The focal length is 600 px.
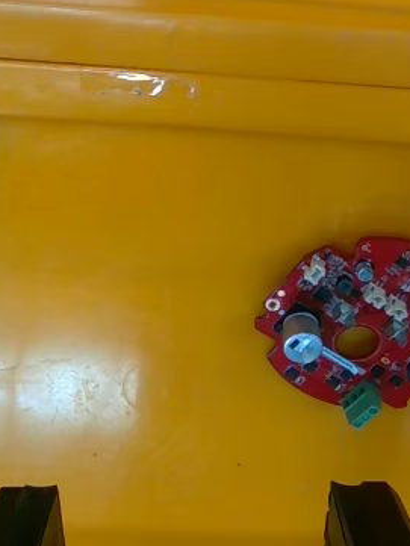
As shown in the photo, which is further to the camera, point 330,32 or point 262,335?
point 262,335

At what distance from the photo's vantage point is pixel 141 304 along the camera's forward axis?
25.8 cm

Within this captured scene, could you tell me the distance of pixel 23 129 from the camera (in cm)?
22.3

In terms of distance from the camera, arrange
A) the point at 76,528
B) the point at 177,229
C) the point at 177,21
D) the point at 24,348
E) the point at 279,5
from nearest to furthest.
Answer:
the point at 177,21, the point at 279,5, the point at 177,229, the point at 24,348, the point at 76,528

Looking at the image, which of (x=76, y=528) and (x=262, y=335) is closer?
(x=262, y=335)

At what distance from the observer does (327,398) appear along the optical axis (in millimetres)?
281

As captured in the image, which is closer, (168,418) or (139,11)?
(139,11)

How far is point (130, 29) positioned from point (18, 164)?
9.7 centimetres

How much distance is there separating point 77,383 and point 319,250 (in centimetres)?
12.5

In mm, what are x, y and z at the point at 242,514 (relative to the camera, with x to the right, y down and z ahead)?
(19, 124, 317)

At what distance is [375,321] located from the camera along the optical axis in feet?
0.833

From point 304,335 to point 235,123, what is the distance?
10.8cm

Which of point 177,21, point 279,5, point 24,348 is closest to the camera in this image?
point 177,21

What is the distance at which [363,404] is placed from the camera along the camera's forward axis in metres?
0.269

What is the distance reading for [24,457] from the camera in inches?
11.60

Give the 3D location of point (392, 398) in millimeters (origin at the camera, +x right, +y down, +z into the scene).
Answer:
(86, 57, 278)

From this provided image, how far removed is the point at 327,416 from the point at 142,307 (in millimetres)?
105

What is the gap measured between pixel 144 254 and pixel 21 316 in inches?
2.41

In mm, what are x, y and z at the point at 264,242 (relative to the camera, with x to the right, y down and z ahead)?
(24, -13, 248)

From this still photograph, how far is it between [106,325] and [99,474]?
0.280ft

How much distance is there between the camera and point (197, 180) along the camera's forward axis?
0.234 meters

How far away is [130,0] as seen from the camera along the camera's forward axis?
19.1cm

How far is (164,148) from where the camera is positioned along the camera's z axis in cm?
22.8
